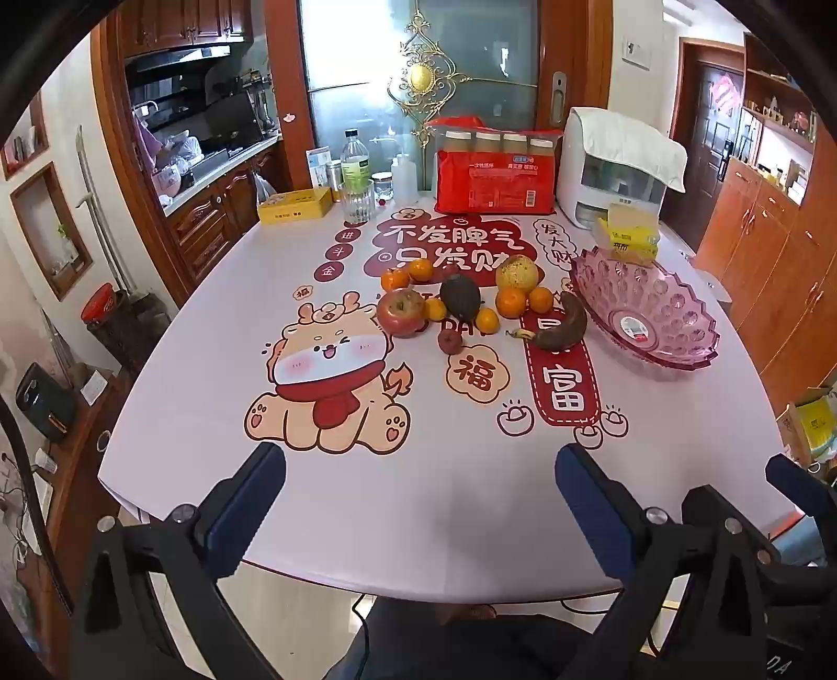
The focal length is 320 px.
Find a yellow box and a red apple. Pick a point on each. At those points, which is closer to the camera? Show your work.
Yellow box: at (309, 204), depth ~ 69.4 cm
Red apple: at (399, 308), depth ~ 41.3 cm
Depths: 41.3 < 69.4
Closer: red apple
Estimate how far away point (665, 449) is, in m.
0.305
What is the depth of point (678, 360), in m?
0.347
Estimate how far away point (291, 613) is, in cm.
68.4
